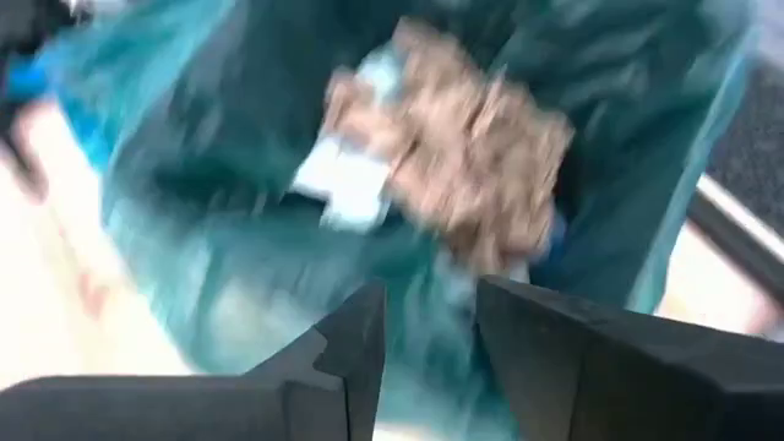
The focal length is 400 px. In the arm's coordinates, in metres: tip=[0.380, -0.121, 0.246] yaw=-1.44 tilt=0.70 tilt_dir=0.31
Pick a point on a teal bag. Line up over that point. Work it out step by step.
Teal bag: at (194, 77)
Spot straight below the gripper: (448, 336)
Gap right in the picture ≈ -0.106 m
Gap up in the picture ≈ 0.102 m
Picture right, in the arm's axes = (cos(yaw), sin(yaw)) = (cos(-1.44), sin(-1.44)) = (0.130, -0.991)
Picture up, in the arm's axes = (-sin(yaw), cos(yaw)) = (0.991, 0.130)
Move = gap right · picture right + gap up · picture up = -0.106 · (0.130, -0.991) + 0.102 · (0.991, 0.130) = (0.087, 0.118) m
Goal = tip + move = (0.380, -0.121) + (0.087, 0.118) = (0.467, -0.003) m
Length of the move = √(0.087² + 0.118²) = 0.147 m
Lined up already (within 0.02 m)? 0.147 ≥ 0.02, so no
